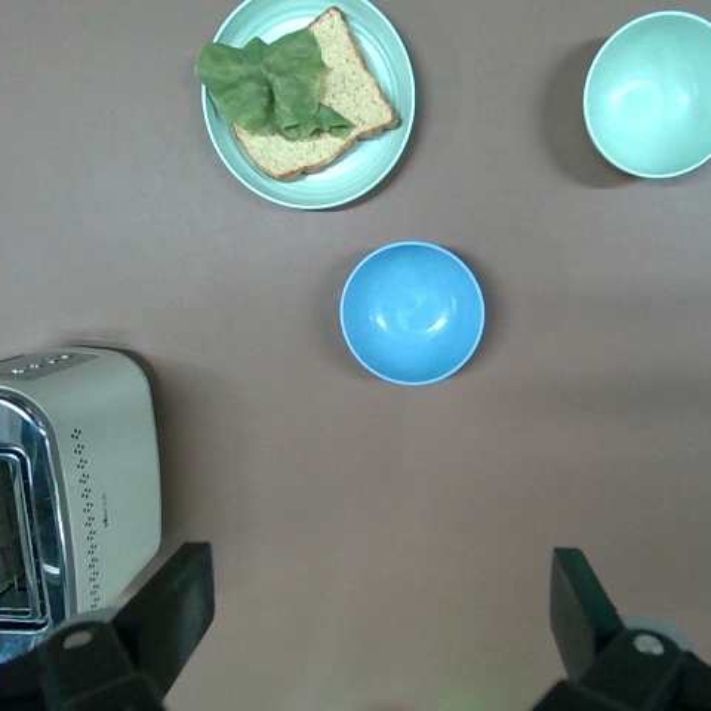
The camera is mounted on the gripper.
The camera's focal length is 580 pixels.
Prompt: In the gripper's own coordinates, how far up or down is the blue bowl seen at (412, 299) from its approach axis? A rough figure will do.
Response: Up by 9 cm.

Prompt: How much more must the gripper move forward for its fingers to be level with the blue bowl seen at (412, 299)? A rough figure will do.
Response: 42 cm.

